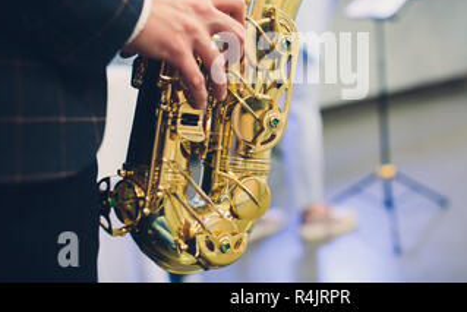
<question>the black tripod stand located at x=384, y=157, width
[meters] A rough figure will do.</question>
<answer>~0.4 m</answer>
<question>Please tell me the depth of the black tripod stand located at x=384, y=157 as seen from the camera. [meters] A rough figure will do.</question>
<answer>~3.7 m</answer>
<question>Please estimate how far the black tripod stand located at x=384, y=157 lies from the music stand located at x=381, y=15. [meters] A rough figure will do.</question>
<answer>~0.7 m</answer>
